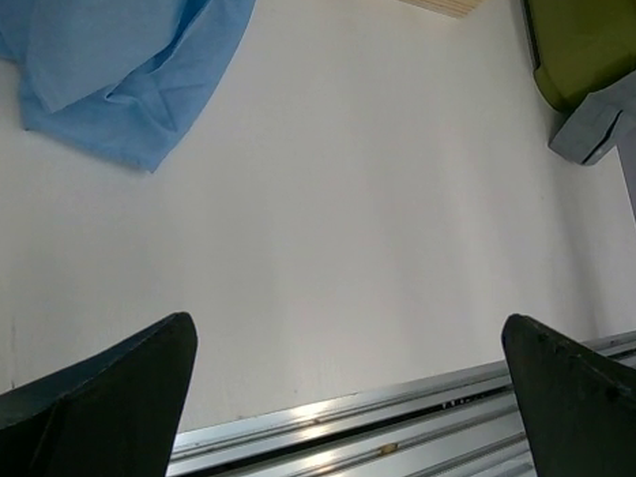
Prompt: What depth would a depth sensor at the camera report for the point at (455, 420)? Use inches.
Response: 19.3 inches

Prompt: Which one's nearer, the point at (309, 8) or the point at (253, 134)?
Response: the point at (253, 134)

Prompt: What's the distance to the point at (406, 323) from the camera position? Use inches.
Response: 19.2 inches

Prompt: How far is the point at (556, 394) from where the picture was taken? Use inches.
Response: 4.4 inches

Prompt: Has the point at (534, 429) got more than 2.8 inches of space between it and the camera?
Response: yes

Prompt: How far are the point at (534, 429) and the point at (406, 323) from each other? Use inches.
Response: 14.3 inches

